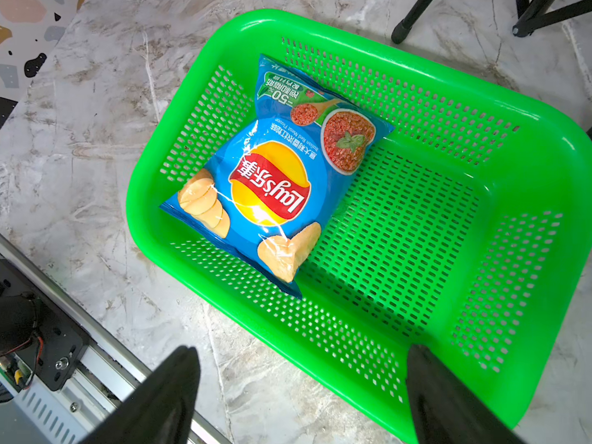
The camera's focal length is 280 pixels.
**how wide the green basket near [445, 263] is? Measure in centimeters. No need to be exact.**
27

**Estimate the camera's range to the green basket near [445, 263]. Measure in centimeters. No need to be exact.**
30

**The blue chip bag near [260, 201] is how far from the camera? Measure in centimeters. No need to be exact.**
27

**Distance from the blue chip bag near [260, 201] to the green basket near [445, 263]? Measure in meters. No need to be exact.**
0.21

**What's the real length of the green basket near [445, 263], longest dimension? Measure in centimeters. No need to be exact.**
38

